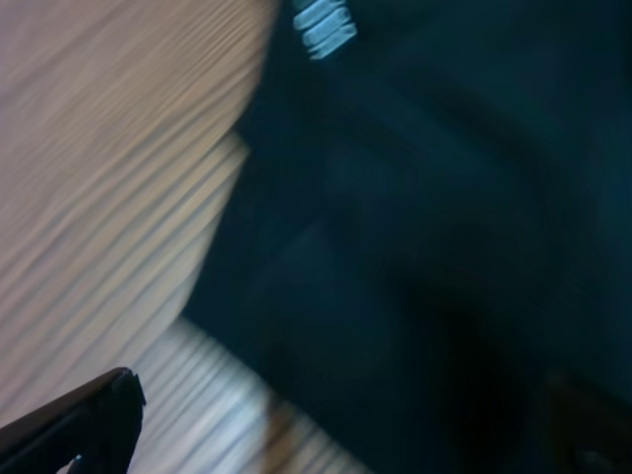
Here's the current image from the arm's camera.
TCP to the dark fabric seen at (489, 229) along tool axis - 4 in
left or right from the gripper to the dark fabric - right
